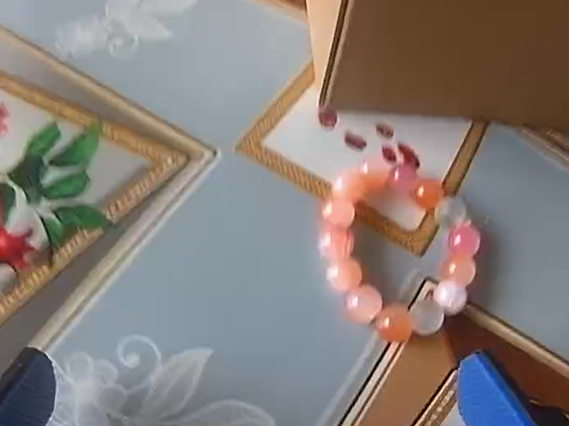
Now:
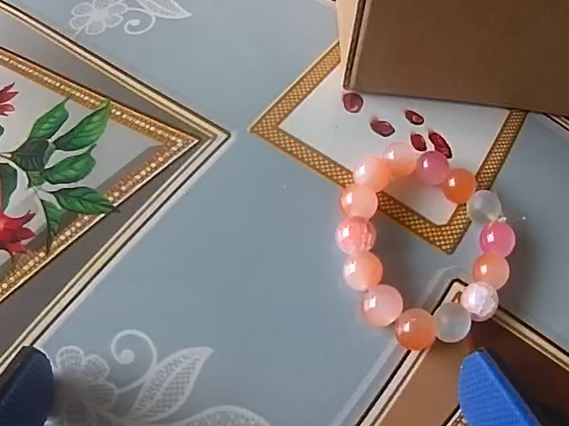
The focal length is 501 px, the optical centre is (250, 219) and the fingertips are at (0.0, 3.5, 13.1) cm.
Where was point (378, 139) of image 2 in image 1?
[352, 153]
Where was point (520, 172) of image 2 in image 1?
[483, 178]
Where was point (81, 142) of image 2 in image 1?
[75, 160]
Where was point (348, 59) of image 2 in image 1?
[324, 80]
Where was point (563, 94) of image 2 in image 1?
[524, 106]
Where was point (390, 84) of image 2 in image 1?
[363, 101]
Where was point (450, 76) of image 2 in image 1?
[419, 94]
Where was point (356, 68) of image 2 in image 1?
[331, 87]
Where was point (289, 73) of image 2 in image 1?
[268, 92]
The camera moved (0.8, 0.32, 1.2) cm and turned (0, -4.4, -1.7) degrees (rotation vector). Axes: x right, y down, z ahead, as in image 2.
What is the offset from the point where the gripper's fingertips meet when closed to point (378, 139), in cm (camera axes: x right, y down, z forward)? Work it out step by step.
Same point in image 1: (352, 153)
Lens distortion: small
With the camera's turn undone = (352, 153) rotated by (0, 4.4, 1.7) degrees = (395, 155)
Parallax in x = 395 − 378 = 17 px
Pixels from centre = 395 − 250 = 145 px
Depth = (focal length × move right − pixels from centre × move ahead) ÷ parallax = (501 × 0.8 − 145 × 1.2) ÷ 17 = (400.8 − 174) ÷ 17 = 226.8 ÷ 17 = 13.3 cm
Right of the camera = (x − centre x) × depth ÷ focal length = (378 − 250) × 13.3 ÷ 501 = 3.4 cm
Down from the camera = (y − centre y) × depth ÷ focal length = (139 − 219) × 13.3 ÷ 501 = -2.1 cm
From the fingertips = (right, down, depth) − fingertips = (3.4, -2.1, 13.3) − (0.0, 3.5, 13.1) = (3.4, -5.6, 0.2) cm
Between the fingers? no
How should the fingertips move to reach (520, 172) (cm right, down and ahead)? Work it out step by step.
Same point in image 1: (483, 178)
Lens distortion: too large to triangulate
Estimated depth ≈ 13.8 cm
Right of the camera ≈ 8.3 cm
Down from the camera ≈ -1.5 cm
From the fingertips = (right, down, depth) − fingertips = (8.3, -1.5, 13.8) − (0.0, 3.5, 13.1) = (8.3, -5.0, 0.7) cm
Between the fingers? no
